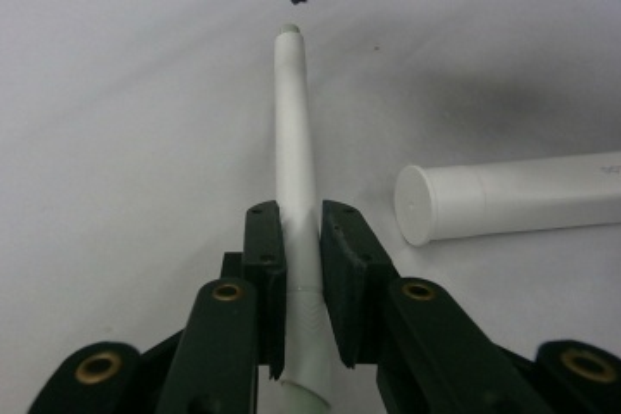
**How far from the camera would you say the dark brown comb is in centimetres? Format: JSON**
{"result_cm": null}

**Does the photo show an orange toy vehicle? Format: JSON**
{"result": false}

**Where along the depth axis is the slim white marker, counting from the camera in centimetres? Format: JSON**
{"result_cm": 12.0}

